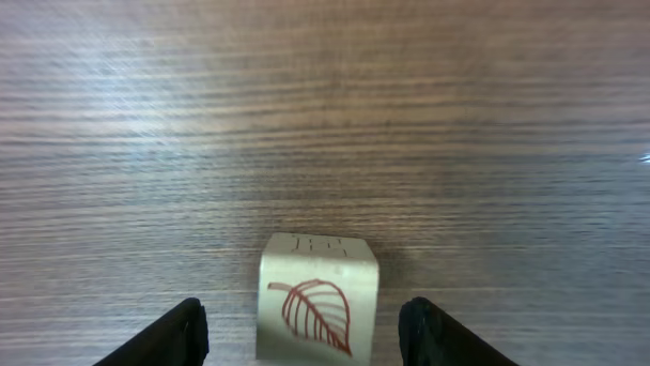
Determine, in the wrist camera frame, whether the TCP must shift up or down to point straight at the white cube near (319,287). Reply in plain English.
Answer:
That's a move up.
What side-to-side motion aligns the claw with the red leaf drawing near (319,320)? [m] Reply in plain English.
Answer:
Looks like 0.004 metres to the right.
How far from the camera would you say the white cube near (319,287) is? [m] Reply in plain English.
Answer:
Around 0.088 metres.
